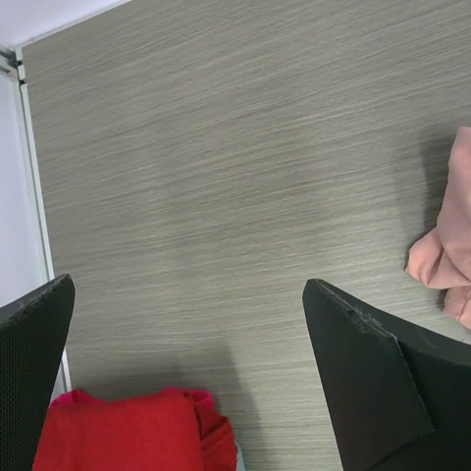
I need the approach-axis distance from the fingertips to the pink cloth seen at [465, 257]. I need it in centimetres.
12.2

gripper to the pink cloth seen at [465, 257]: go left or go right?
right

